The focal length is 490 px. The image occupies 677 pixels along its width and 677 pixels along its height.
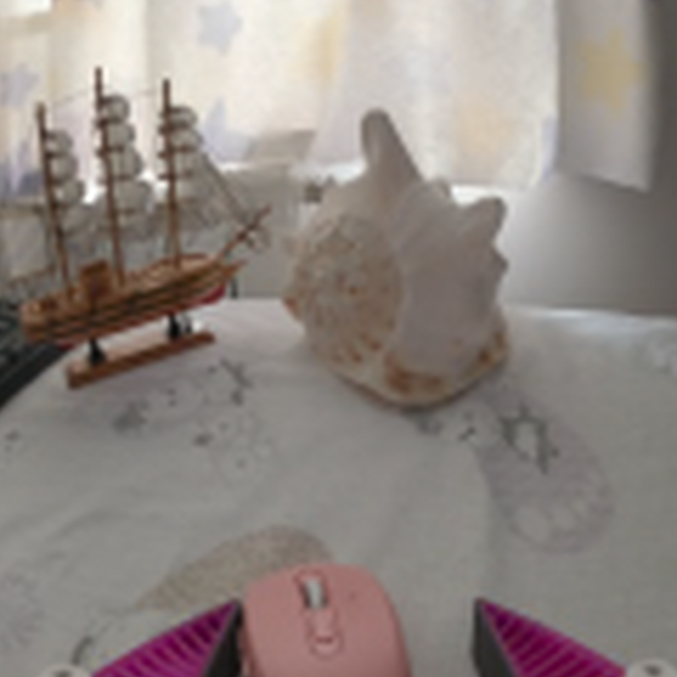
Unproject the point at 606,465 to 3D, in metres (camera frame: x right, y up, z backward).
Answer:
(0.171, -0.076, -0.275)

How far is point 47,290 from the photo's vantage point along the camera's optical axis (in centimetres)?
32.7

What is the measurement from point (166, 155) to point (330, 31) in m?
0.379

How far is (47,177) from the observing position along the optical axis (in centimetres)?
28.8

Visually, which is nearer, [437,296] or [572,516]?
[572,516]

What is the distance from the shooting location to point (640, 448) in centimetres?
28.9

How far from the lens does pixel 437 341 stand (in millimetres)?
327

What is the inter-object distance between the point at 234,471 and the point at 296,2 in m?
0.611

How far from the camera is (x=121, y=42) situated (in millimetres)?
535

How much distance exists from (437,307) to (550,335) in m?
0.175

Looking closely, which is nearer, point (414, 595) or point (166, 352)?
point (414, 595)

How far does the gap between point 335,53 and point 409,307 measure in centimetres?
39.8

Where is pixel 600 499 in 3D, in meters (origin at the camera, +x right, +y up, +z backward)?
(0.155, -0.089, -0.250)

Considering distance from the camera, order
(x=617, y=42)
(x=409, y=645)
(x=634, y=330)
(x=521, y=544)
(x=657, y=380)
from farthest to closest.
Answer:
(x=617, y=42), (x=634, y=330), (x=657, y=380), (x=521, y=544), (x=409, y=645)

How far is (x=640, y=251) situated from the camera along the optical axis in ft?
2.227

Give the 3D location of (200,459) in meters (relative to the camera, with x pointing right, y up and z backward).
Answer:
(-0.084, -0.071, -0.283)

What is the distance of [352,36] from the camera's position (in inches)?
19.88

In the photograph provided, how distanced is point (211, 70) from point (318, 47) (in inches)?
5.70

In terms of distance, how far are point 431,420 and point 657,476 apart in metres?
0.159

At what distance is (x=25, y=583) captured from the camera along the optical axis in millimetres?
191

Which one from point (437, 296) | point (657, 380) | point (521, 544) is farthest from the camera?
point (657, 380)

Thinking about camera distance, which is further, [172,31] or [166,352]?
[172,31]

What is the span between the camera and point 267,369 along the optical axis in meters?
0.375
